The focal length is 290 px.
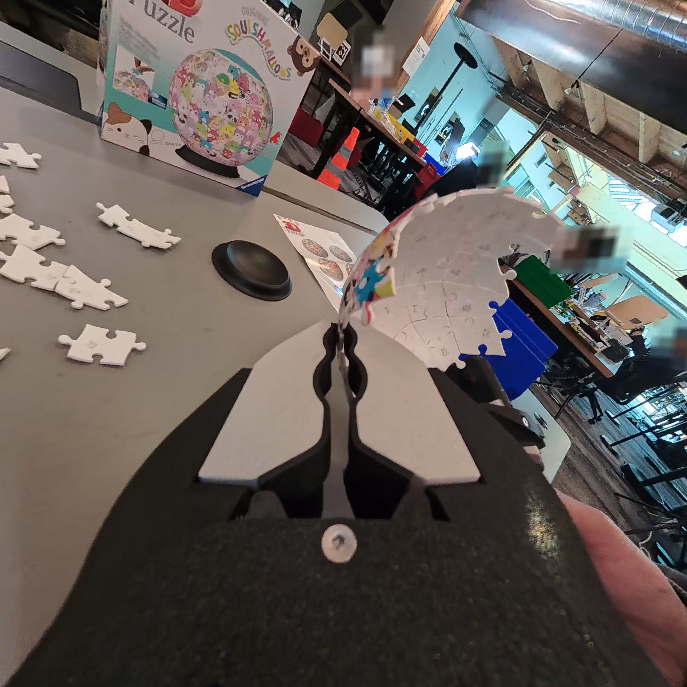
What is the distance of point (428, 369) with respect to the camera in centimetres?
9.5

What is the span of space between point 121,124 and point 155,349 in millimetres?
289

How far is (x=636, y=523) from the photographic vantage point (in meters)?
2.254

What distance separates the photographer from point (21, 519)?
0.399ft

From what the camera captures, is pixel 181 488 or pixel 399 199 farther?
pixel 399 199

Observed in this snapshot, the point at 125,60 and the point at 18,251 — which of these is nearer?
the point at 18,251

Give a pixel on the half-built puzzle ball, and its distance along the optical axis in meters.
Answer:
[438,282], 0.181 meters

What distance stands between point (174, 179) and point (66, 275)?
22.2cm

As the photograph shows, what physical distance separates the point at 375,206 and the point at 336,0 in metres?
3.937

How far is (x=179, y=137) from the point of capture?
1.138ft

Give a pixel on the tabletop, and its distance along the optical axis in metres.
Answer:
(193, 371), 0.207 metres

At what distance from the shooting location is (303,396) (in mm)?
84

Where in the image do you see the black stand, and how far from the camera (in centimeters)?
(253, 269), 30.5 centimeters

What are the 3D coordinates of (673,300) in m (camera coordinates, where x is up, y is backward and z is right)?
(0.689, -4.603, 5.277)

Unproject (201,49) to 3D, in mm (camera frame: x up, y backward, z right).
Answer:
(303, -297, -146)

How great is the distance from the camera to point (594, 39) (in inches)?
126.18

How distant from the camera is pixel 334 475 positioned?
0.220 metres

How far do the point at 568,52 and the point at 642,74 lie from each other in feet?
2.908

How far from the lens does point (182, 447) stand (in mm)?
70

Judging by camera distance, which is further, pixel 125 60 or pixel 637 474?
pixel 637 474
